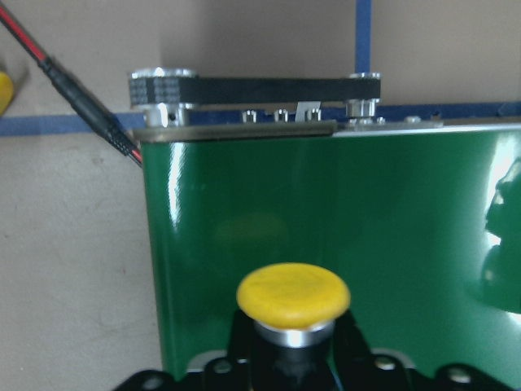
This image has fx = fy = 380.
Query: Measure the width of the yellow button seen at [299, 296] from the image. (Unit: millimetres)
Result: About 43 millimeters.
Query: What depth does the camera see the yellow button seen at [299, 296] at in millimetres?
Result: About 140 millimeters.
